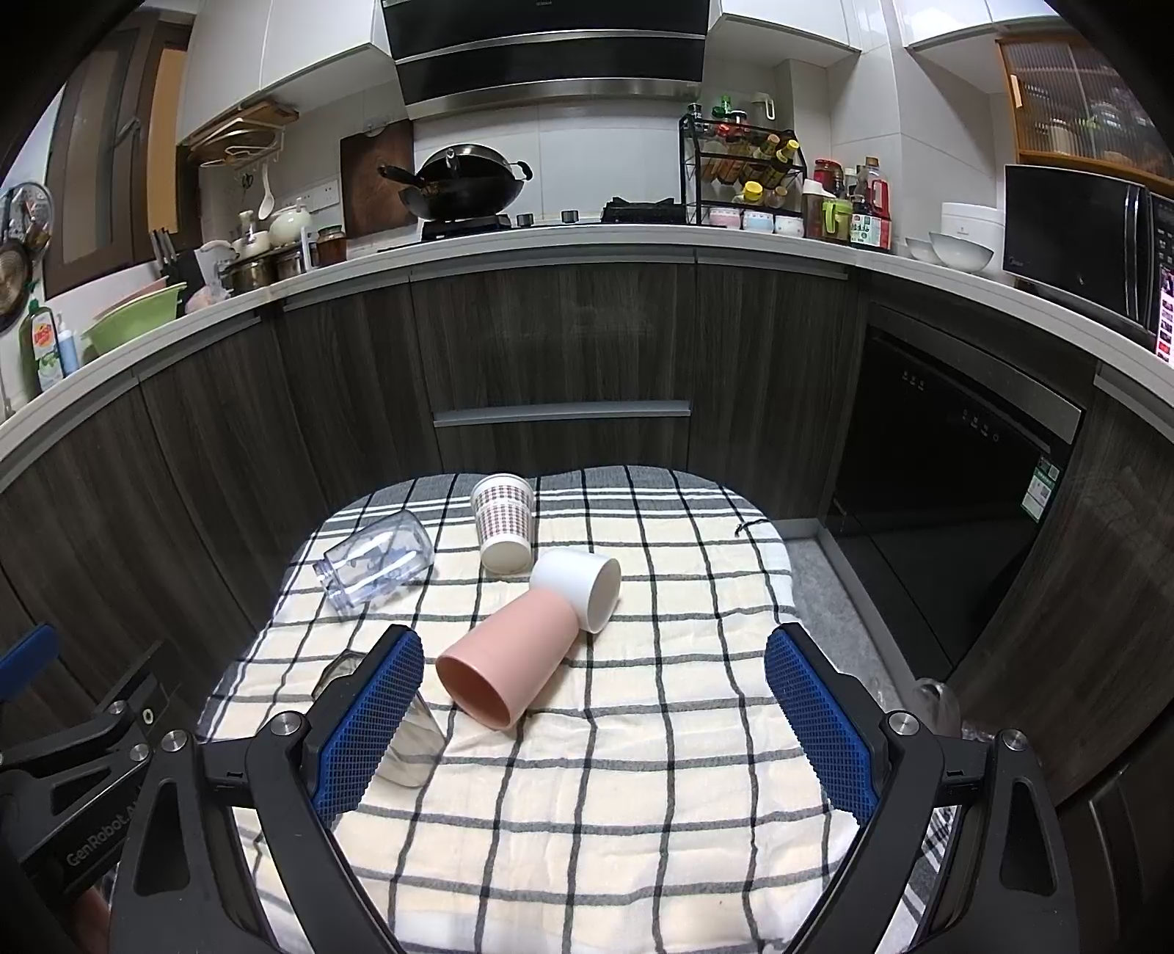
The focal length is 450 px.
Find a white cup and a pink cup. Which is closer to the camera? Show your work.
White cup: at (580, 585), depth: about 36.6 cm
Pink cup: at (507, 665), depth: about 29.5 cm
Comparison: 29.5 < 36.6
Answer: pink cup
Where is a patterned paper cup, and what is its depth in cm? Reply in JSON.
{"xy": [503, 523], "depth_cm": 45.1}
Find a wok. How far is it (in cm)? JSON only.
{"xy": [459, 184], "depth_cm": 83.5}
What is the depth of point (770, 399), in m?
0.976
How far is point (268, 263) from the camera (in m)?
1.062
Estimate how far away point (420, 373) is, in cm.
93.3
